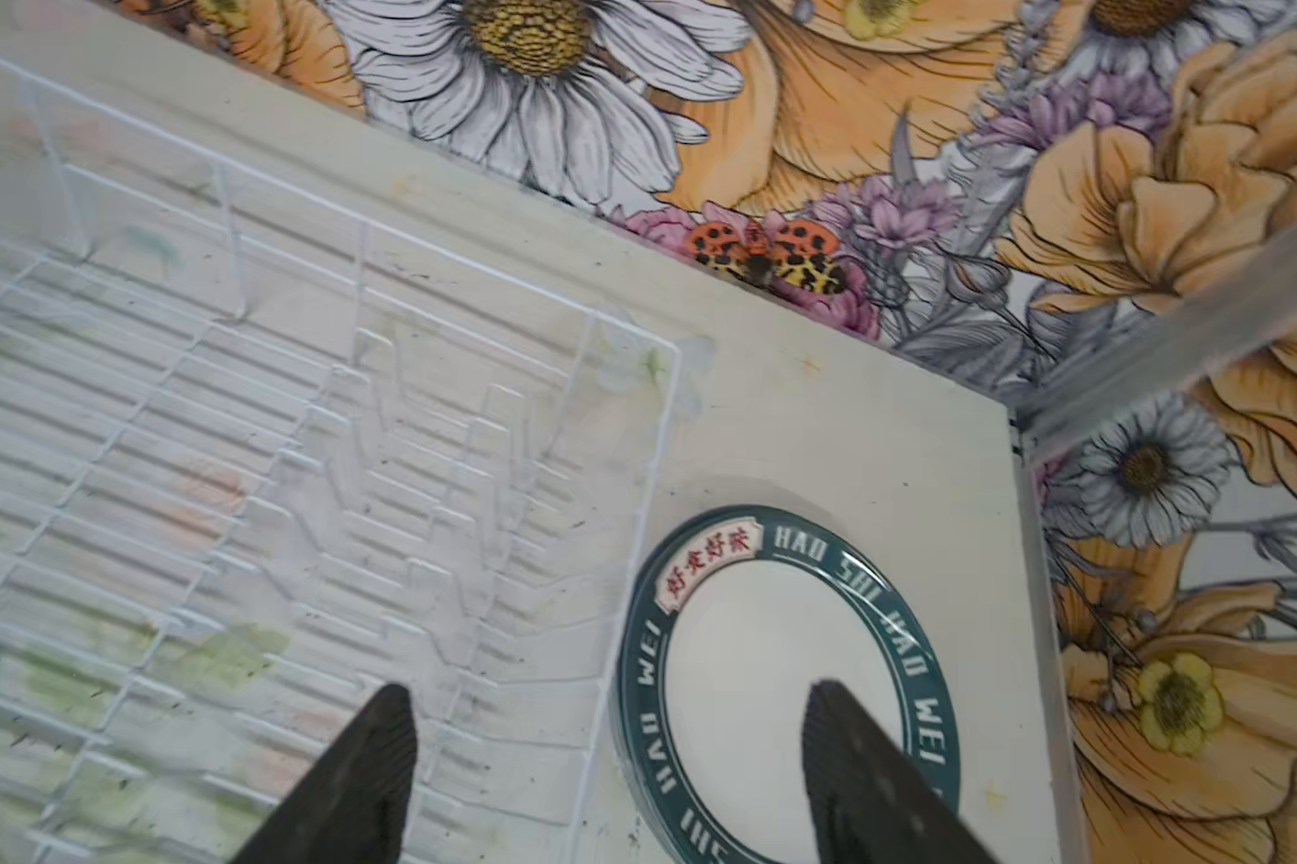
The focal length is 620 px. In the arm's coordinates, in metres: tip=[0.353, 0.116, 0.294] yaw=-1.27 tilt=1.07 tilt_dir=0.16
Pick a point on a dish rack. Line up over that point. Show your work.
Dish rack: pixel (182, 459)
Where the gripper would land: (472, 780)
Gap right in the picture ≈ -0.187 m
Gap up in the picture ≈ 0.153 m
Picture right, in the arm's axes = (cos(yaw), sin(yaw)) = (cos(-1.27), sin(-1.27)) = (0.296, -0.955)
Picture up, in the arm's axes = (-sin(yaw), cos(yaw)) = (0.955, 0.296)
Move = gap right × picture right + gap up × picture up = -0.187 × (0.296, -0.955) + 0.153 × (0.955, 0.296) = (0.091, 0.224) m
New position = tip + move = (0.353, 0.116) + (0.091, 0.224) = (0.444, 0.340) m
Distance to move = √(0.091² + 0.224²) = 0.242 m
Lined up to begin with (within 0.02 m)? 0.242 ≥ 0.02, so no
